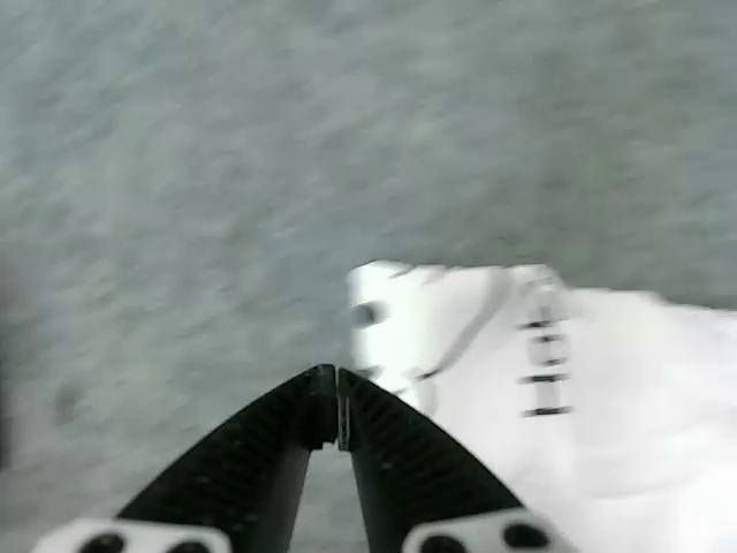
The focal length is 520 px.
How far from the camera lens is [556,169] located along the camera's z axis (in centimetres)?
22.6

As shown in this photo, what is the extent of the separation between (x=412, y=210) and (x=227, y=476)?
15.2 centimetres

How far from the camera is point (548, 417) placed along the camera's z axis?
0.675ft

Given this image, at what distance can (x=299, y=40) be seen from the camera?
8.64 inches

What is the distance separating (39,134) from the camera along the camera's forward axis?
8.22 inches

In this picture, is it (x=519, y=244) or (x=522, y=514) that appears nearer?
(x=522, y=514)

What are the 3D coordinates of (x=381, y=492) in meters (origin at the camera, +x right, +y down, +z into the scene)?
(0.004, 0.037, 0.087)

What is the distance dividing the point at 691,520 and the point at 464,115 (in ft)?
0.619

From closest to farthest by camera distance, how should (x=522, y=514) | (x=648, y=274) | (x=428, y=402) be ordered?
(x=522, y=514)
(x=428, y=402)
(x=648, y=274)

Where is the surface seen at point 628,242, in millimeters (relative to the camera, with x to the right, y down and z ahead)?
(117, -13, 227)

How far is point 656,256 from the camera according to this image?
0.228m

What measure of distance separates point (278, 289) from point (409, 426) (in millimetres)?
121

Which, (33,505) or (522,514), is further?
(33,505)

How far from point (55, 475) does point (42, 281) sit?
76 mm

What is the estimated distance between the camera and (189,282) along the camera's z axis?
0.211 meters

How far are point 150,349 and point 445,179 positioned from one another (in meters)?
0.139

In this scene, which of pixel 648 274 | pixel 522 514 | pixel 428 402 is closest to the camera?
pixel 522 514

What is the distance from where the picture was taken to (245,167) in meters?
0.215

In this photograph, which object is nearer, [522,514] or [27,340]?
[522,514]

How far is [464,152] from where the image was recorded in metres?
0.223

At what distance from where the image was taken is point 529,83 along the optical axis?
8.96 inches

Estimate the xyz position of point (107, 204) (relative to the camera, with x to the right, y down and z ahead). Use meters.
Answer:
(-0.099, -0.027, 0.210)

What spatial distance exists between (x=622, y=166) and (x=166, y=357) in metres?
0.208
